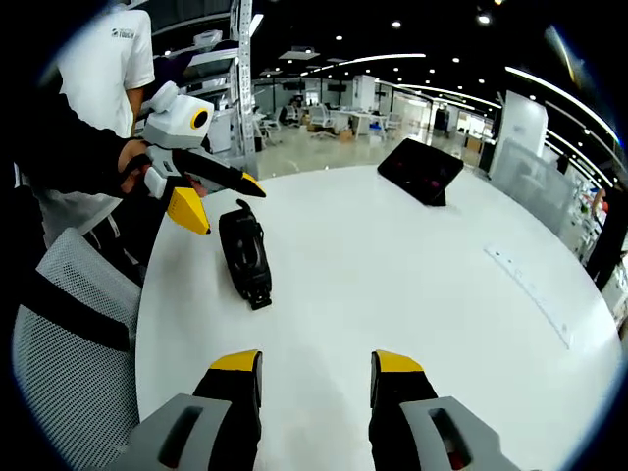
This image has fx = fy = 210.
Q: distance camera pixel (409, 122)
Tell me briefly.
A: About 4034 mm.
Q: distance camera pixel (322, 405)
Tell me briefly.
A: About 142 mm.
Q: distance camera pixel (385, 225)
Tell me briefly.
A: About 330 mm.
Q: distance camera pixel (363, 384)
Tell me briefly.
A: About 156 mm.
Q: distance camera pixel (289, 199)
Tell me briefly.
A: About 391 mm.
